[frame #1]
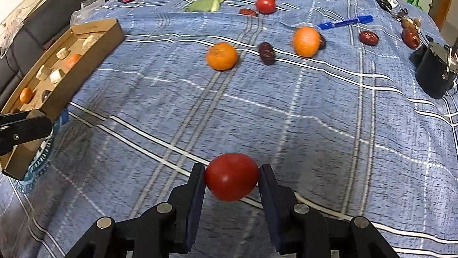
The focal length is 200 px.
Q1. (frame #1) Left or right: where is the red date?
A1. Right

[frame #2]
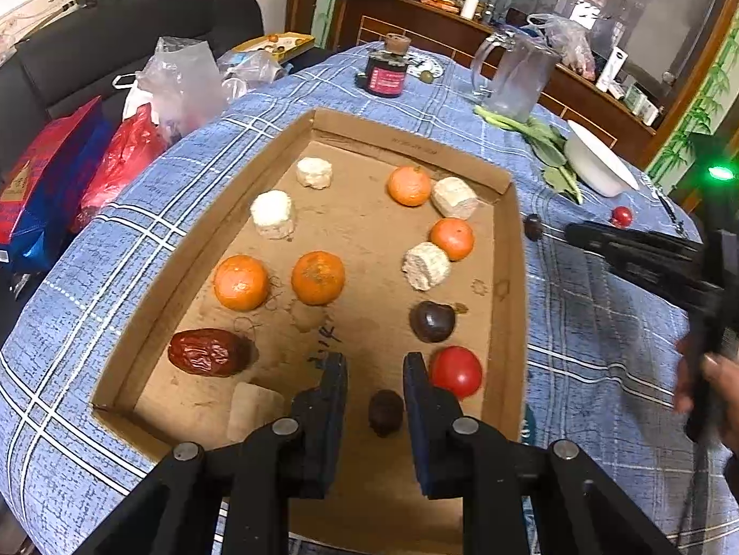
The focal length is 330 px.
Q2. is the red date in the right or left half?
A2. Left

